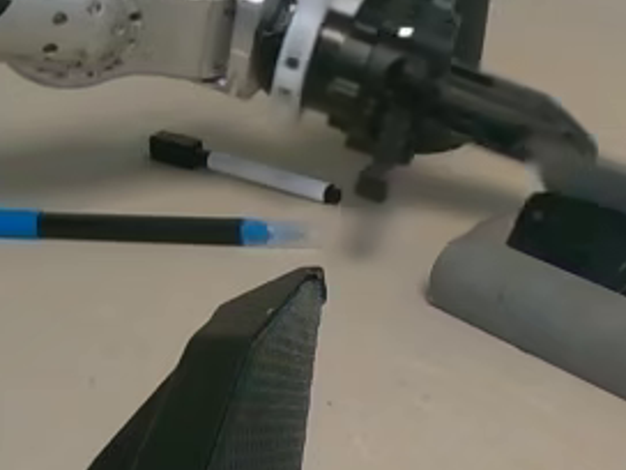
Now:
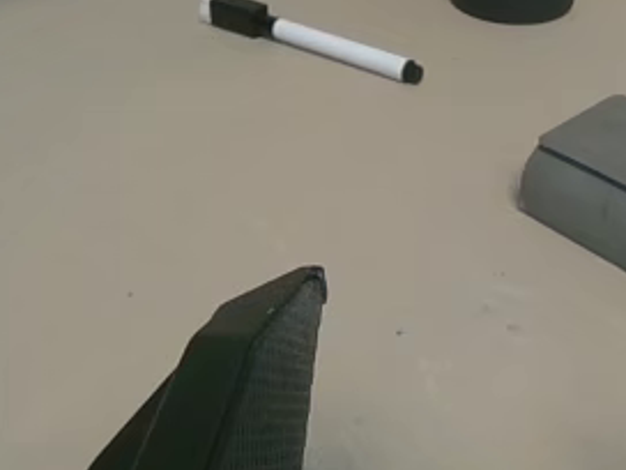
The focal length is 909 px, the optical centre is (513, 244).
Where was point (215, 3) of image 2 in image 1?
[154, 140]
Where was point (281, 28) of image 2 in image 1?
[215, 160]
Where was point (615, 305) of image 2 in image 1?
[513, 377]
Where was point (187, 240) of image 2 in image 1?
[140, 338]
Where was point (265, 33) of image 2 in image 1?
[200, 164]
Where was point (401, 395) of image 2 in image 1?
[334, 454]
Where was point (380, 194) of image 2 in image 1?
hidden
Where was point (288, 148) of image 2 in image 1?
[226, 260]
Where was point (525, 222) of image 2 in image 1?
[433, 312]
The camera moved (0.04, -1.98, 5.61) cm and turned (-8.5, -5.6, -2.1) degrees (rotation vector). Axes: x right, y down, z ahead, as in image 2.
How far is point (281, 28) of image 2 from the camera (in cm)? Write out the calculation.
Match in image 1: (215, 160)
Lens distortion: small
Corrected for the turn = (215, 160) rotated by (8.5, 5.6, 2.1) degrees = (310, 16)
Disparity in x = 310 - 281 = 29 px
Pixels from centre = 310 - 513 = -203 px
Depth = (focal length · move right - pixels from centre · move ahead) / disparity = (909 · 0.04 - (-203) · 5.61) / 29 = (36.36 - (-1138.83)) / 29 = 1175.19 / 29 = 40.5 cm
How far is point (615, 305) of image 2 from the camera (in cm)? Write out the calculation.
Match in image 1: (513, 377)
Lens distortion: small
Corrected for the turn = (513, 377) rotated by (8.5, 5.6, 2.1) degrees = (599, 243)
Disparity in y = 243 - 305 = -62 px
Pixels from centre = 243 - 244 = -1 px
Depth = (focal length · move down - pixels from centre · move ahead) / disparity = (909 · (-1.98) - (-1) · 5.61) / (-62) = (-1799.82 - (-5.61)) / (-62) = -1794.21 / (-62) = 28.9 cm
